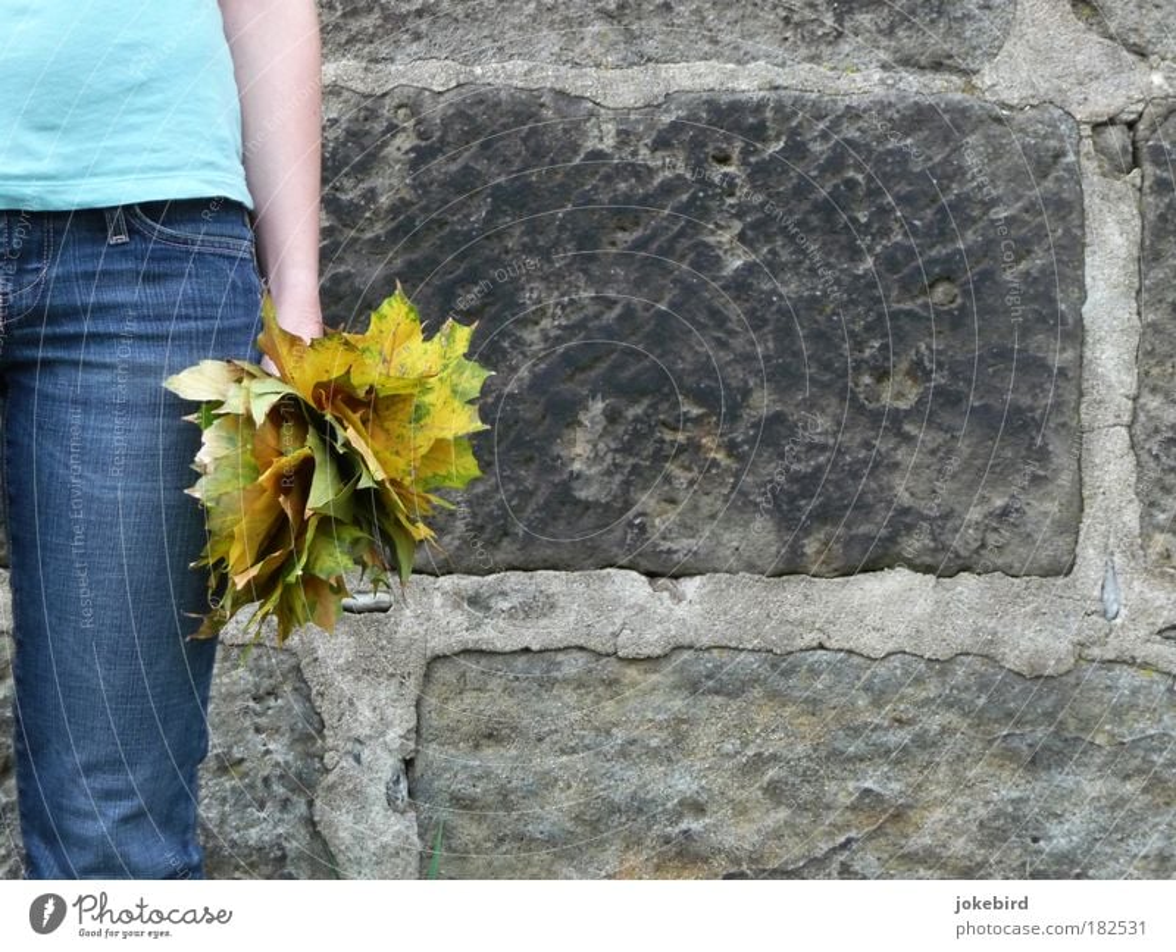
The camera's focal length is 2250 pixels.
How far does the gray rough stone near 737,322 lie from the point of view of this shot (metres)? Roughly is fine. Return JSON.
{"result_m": 2.7}
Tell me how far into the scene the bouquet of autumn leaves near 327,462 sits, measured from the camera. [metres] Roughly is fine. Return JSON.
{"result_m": 2.2}
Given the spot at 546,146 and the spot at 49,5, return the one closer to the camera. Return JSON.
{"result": "spot at 49,5"}
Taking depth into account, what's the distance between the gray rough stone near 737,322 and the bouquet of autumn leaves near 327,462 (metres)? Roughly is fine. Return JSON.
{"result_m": 0.7}
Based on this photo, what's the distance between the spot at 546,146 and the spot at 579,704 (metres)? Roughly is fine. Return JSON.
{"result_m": 0.7}
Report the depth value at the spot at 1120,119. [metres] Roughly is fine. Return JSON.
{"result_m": 2.7}
